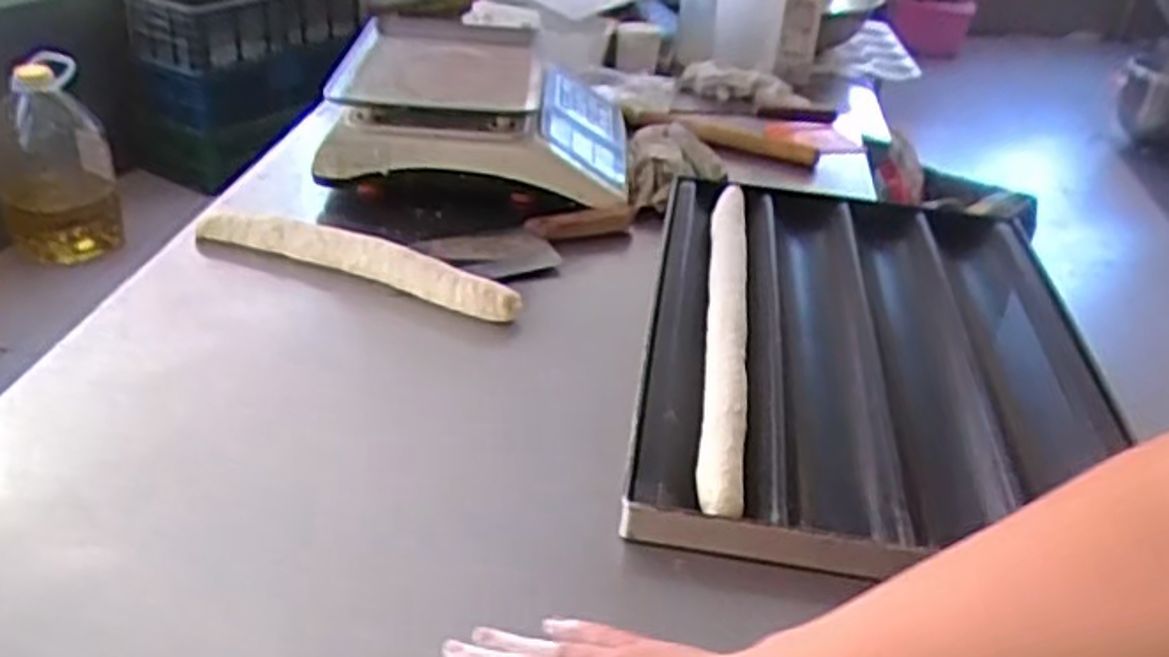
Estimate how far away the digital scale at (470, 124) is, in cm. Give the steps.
Opposite edges: (324, 95), (624, 124)
Physical size ≈ 36.4 cm
Size in the image = √((624 − 324)² + (124 − 95)²) = 301 px
Focal length ≈ 1020 px
Depth = focal length × physical size ÷ size in the image = 1020 × 36.4 ÷ 301 = 123.3 cm
